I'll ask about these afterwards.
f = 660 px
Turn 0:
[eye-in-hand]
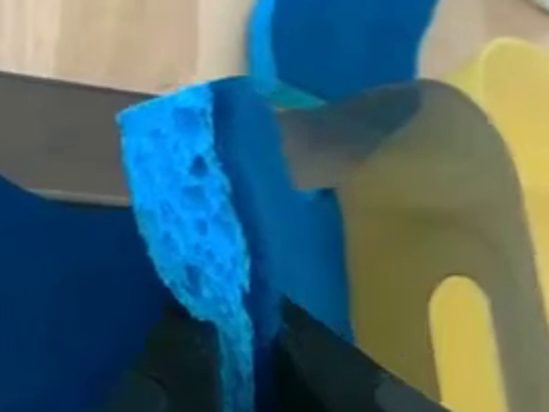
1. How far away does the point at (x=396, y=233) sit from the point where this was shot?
7.0 inches.
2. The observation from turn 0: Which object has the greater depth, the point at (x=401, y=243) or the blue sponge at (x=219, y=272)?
The point at (x=401, y=243).
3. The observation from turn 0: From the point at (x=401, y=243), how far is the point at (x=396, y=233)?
0.1 inches.
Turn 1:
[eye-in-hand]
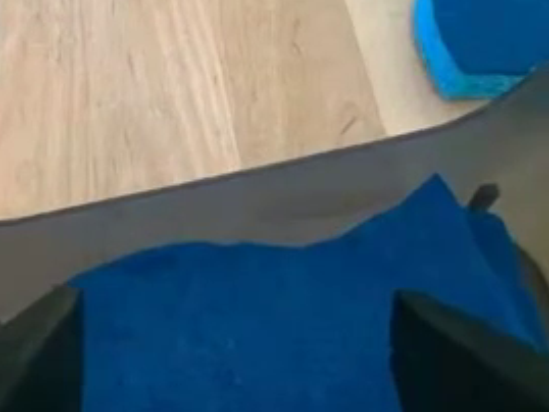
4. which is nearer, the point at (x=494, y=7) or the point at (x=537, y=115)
The point at (x=537, y=115).
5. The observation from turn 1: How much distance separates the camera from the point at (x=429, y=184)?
6.3 inches.
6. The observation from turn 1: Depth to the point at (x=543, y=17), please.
8.7 inches.
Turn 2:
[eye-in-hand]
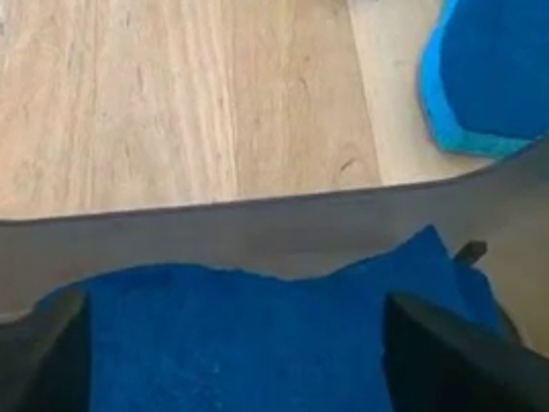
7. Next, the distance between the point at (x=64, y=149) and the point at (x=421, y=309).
5.8 inches.
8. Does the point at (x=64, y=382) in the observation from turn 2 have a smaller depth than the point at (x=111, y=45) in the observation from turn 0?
Yes.
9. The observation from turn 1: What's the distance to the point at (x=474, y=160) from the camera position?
6.6 inches.
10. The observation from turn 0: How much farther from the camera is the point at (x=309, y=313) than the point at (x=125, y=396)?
1.3 inches.
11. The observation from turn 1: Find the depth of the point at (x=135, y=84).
8.8 inches.
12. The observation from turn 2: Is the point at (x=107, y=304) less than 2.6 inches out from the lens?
No.
